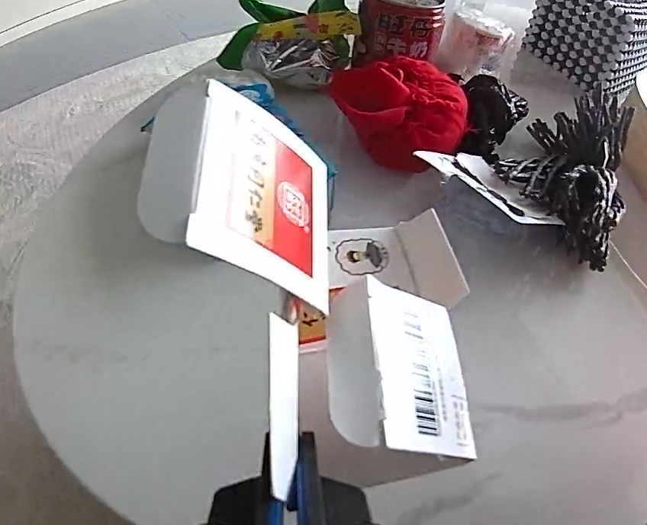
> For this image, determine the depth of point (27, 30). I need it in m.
About 1.197 meters.
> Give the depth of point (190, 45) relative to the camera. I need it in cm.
About 112.2 centimeters.
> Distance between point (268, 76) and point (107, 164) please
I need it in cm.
About 13.0 centimeters.
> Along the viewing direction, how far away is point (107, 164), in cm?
About 29.1 centimeters.
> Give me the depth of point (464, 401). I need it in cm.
About 12.6 centimeters.
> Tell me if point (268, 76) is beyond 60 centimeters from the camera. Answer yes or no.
No.
